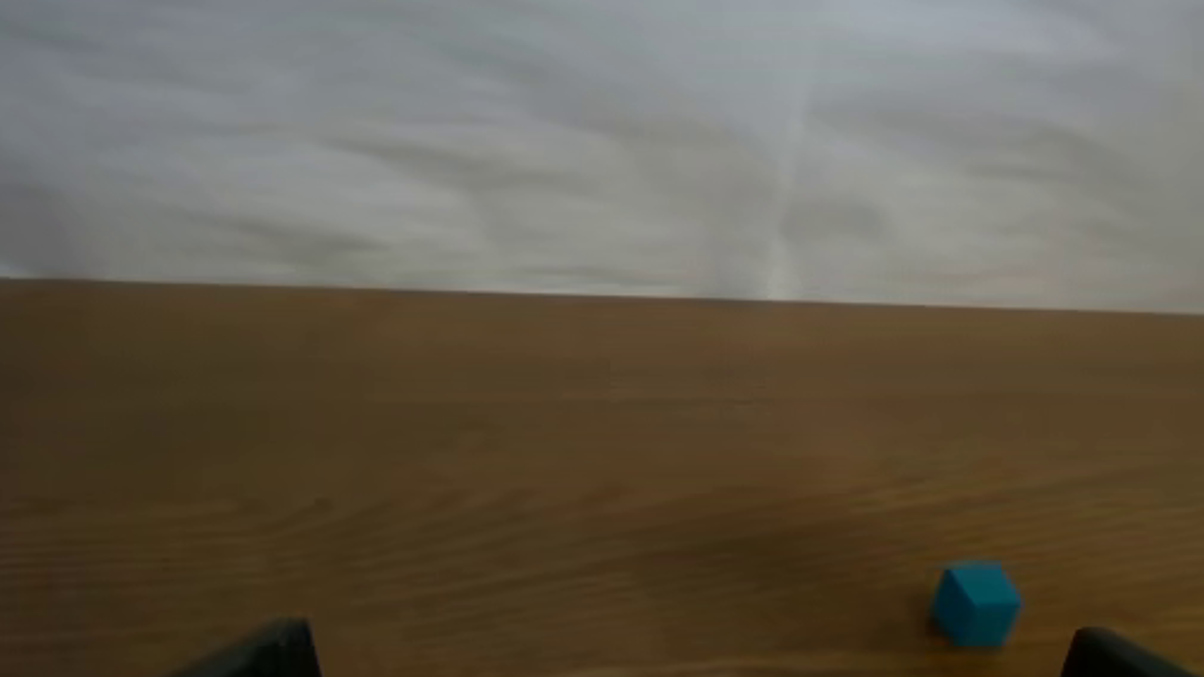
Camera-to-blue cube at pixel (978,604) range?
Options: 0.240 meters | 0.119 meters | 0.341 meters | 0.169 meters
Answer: 0.341 meters
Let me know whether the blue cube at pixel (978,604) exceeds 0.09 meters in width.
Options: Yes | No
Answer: No
